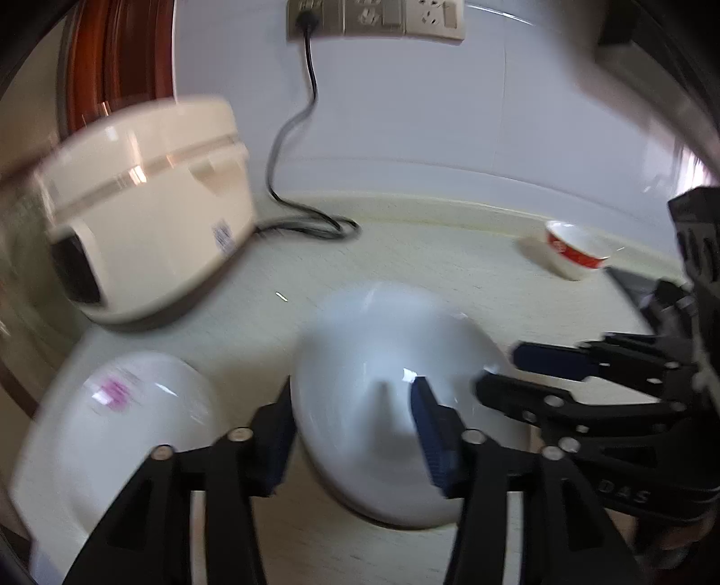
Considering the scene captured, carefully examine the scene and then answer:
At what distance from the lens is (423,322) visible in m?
0.14

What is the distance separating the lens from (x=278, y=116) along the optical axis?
34.6cm

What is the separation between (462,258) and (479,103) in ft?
0.80

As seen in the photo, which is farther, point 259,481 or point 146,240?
point 146,240

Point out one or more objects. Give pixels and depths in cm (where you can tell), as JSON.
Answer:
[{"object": "large white bowl", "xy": [386, 360], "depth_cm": 13.6}, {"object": "small red-and-white bowl", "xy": [575, 251], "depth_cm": 26.9}, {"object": "cream rice cooker", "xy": [144, 198], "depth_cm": 16.5}, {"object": "wall socket", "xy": [332, 21]}, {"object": "pink flower", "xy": [115, 393]}]

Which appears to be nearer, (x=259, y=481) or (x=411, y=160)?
(x=259, y=481)

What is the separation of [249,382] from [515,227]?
1.489ft

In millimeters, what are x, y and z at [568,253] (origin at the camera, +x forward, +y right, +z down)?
(278, 277, -71)

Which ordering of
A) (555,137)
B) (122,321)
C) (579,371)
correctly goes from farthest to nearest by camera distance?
(555,137) → (122,321) → (579,371)

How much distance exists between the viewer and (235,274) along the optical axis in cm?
32.3

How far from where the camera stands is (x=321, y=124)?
35.3cm

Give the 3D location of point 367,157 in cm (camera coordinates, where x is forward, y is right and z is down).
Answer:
(38.2, 1.8, -23.1)

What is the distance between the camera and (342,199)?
42.5cm

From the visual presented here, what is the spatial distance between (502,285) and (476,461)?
28.7 cm

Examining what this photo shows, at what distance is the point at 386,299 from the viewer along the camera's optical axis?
138mm

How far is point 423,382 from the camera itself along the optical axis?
109 millimetres

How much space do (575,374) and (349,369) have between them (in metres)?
0.13

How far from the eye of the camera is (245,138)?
372mm
